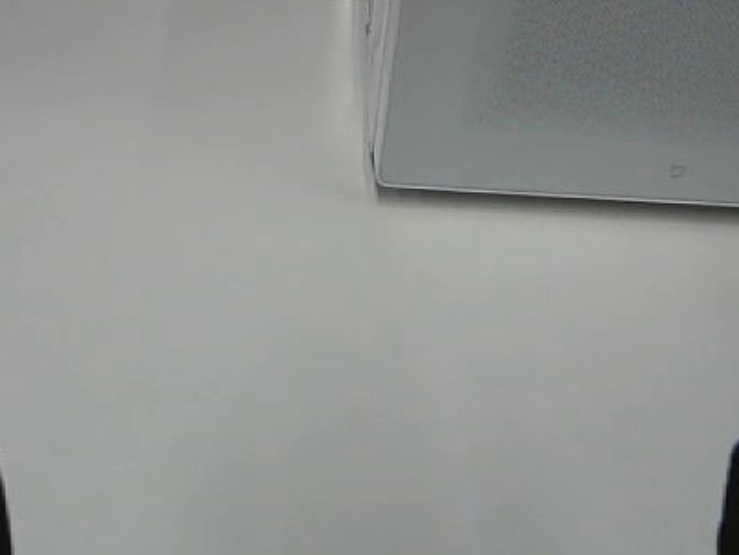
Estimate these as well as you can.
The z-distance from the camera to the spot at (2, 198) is 20.1 inches.
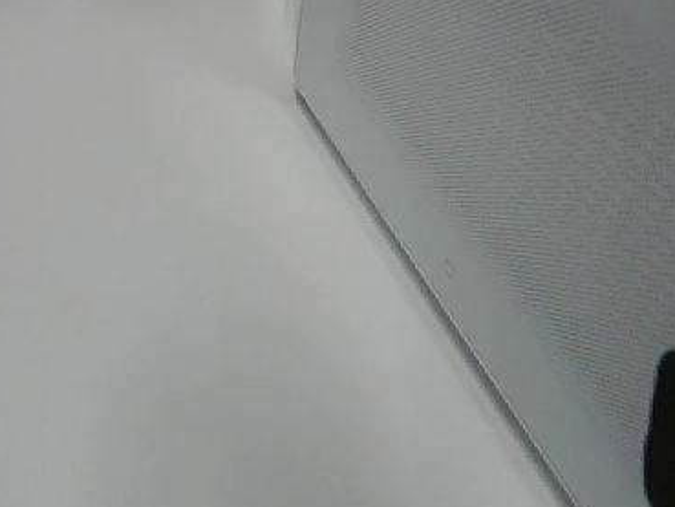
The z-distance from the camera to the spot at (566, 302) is 13.9 inches.
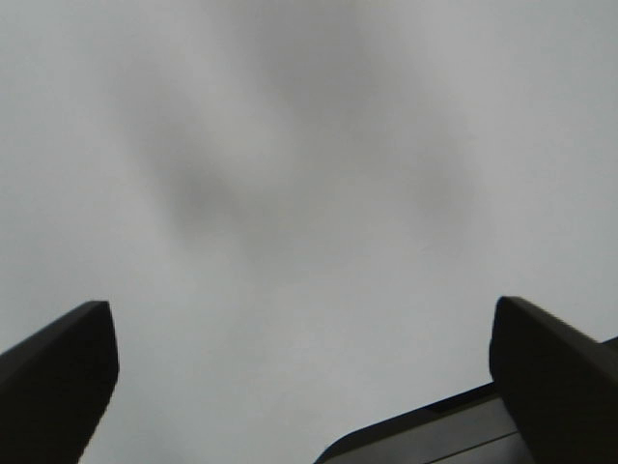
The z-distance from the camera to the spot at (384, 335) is 10.6 inches.
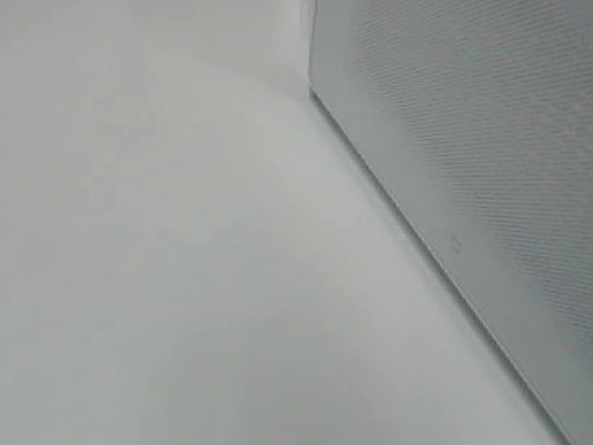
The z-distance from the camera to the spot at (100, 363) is 15.7 inches.
